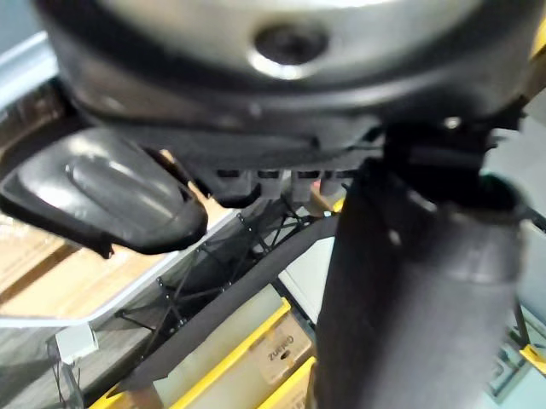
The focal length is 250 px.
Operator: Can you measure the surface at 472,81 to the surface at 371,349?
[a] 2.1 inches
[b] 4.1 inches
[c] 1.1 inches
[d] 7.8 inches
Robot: a
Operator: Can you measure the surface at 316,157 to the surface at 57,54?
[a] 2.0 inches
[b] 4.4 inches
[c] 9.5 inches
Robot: a
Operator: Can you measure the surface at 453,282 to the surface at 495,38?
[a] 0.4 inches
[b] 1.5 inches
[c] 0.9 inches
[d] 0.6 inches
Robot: b
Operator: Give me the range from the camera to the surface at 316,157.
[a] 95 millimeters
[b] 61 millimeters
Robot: b
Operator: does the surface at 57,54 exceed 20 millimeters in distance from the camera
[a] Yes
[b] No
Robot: a
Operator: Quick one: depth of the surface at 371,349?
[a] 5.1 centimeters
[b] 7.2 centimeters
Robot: a
